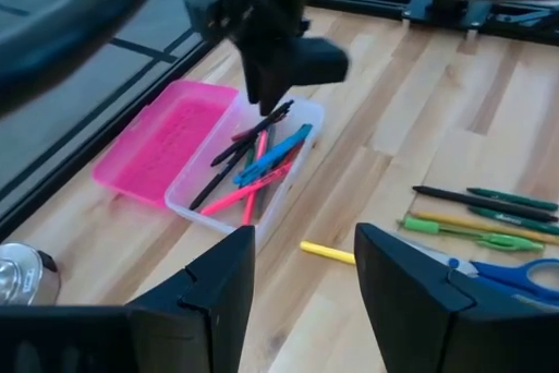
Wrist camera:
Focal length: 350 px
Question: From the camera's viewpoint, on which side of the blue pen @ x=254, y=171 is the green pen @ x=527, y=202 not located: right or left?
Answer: left

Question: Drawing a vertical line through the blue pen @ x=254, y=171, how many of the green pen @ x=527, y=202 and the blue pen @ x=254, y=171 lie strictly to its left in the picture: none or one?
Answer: none

